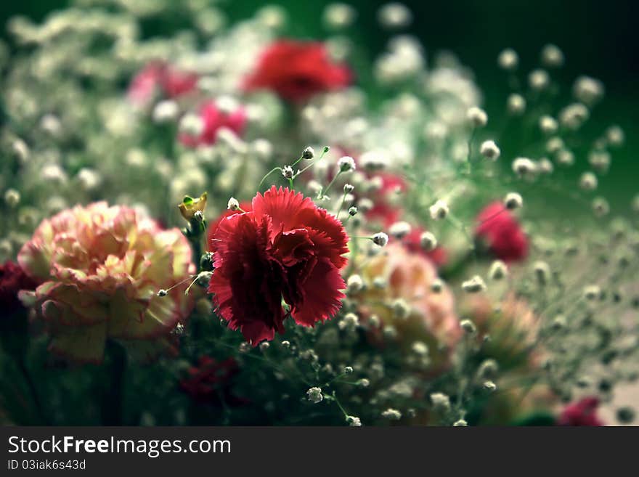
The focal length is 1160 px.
Using depth, how far is pixel (75, 194) from the red carnation flower @ (278, 264)?

0.209 m

So how far away from us is the red carnation flower @ (278, 264) in this picture?

0.402 m

i need the depth for pixel (179, 404)

0.497 m

